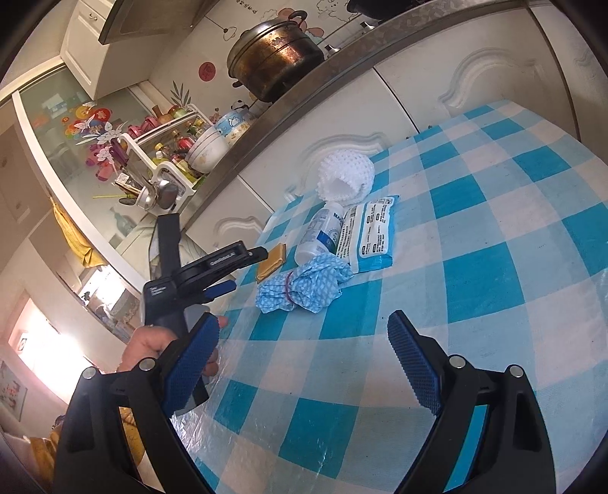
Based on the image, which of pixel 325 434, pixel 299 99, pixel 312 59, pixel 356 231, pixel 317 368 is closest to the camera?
pixel 325 434

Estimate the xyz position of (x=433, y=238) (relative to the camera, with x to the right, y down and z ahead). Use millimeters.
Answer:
(114, -12, 188)

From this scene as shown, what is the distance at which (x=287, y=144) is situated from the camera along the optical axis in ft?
1.544

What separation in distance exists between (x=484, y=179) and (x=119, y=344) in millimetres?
2901

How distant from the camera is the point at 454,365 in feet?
0.210

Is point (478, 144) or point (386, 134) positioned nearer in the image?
point (478, 144)

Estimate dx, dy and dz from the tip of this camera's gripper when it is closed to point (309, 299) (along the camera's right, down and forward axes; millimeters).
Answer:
(3, 7, 82)

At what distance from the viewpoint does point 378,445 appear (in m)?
0.098

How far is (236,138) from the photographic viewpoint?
668 millimetres

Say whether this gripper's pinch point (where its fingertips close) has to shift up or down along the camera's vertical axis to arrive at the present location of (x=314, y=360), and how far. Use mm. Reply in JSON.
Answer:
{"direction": "down", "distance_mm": 56}

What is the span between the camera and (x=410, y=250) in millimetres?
198

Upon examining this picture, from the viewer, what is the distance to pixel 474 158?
211mm

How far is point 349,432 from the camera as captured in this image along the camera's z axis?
117 millimetres

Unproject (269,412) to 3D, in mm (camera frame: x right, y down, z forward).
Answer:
(-31, 140, 167)

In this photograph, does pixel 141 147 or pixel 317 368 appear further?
pixel 141 147

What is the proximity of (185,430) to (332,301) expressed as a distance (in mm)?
261

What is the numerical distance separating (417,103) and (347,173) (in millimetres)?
226

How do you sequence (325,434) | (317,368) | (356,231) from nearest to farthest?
1. (325,434)
2. (317,368)
3. (356,231)

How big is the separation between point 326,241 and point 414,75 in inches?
13.68

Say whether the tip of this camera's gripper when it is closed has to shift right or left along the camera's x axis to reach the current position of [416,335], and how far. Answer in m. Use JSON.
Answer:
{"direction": "right", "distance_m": 0.046}

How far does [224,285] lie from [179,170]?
1.574 feet

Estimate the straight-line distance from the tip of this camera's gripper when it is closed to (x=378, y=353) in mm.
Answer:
65

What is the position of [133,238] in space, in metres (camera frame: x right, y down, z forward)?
(-0.668, -0.053, 0.729)

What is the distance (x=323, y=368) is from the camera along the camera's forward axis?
6.74 inches

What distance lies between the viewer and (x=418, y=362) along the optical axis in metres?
0.076

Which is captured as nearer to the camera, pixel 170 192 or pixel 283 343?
pixel 283 343

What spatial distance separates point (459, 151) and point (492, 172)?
8.1 cm
